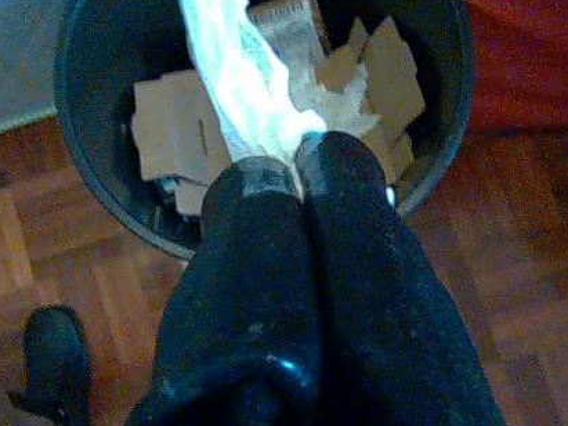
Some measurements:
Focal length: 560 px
> Quick check: how far is the white crumpled tissue located at (231, 62) from the parquet floor located at (506, 298)? Use a full sentence.
The white crumpled tissue located at (231, 62) and the parquet floor located at (506, 298) are 61.7 cm apart.
> Q: distance between pixel (116, 83) and pixel (114, 285)? Use a full sentence.
The distance of pixel (116, 83) from pixel (114, 285) is about 28.6 cm.
> Camera-to-pixel (105, 170) range? Use a full sentence.
Measured from the camera, pixel (105, 170) is 41.4 cm away.
> whats closer to the camera the white crumpled tissue located at (231, 62) or the parquet floor located at (506, 298)
Use a full sentence.
Between the white crumpled tissue located at (231, 62) and the parquet floor located at (506, 298), the one more in the foreground is the white crumpled tissue.
